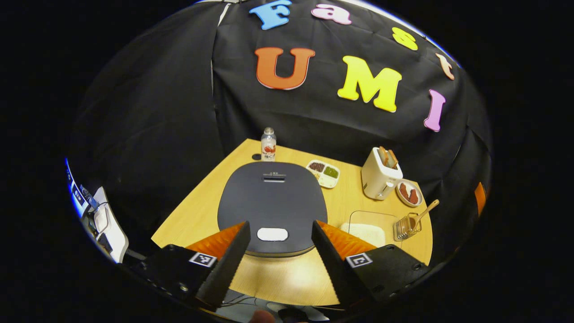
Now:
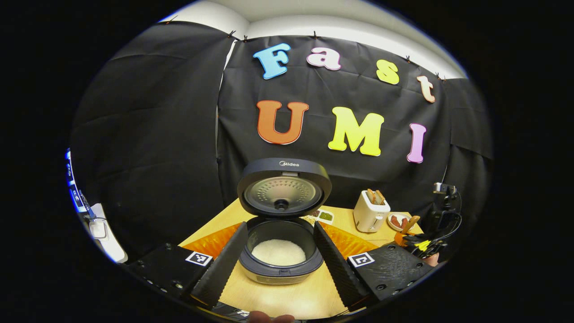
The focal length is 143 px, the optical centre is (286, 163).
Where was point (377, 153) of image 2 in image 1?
[393, 109]
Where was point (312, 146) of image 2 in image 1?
[319, 92]
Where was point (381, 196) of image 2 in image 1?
[394, 158]
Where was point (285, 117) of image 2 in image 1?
[287, 63]
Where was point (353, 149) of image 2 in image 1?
[366, 100]
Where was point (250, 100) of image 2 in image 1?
[247, 50]
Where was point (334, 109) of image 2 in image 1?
[345, 58]
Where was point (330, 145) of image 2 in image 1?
[340, 93]
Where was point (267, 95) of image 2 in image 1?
[266, 43]
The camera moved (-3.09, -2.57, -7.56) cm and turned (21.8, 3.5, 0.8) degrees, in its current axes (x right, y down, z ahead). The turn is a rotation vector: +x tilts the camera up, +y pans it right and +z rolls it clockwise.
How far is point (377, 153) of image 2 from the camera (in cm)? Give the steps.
Same point in image 1: (393, 109)
Lens distortion: too large to triangulate
Estimated depth: about 72.7 cm
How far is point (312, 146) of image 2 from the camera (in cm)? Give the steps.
Same point in image 1: (319, 92)
Lens distortion: too large to triangulate
Estimated depth: about 80.8 cm
